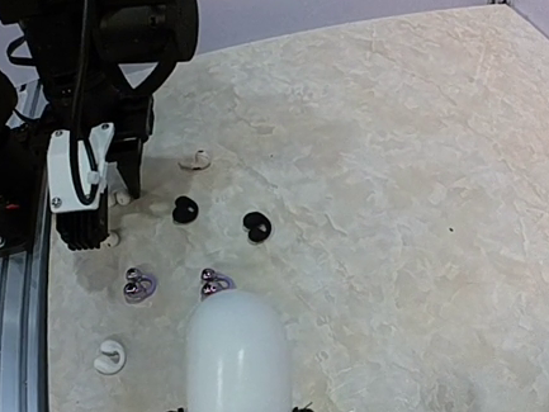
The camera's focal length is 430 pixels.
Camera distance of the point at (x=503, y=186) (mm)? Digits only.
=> 381
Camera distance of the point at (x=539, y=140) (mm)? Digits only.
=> 415
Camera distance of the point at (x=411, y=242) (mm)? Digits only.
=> 354
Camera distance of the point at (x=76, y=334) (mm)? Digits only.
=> 322
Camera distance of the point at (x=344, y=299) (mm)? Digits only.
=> 328
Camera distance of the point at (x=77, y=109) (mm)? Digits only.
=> 266
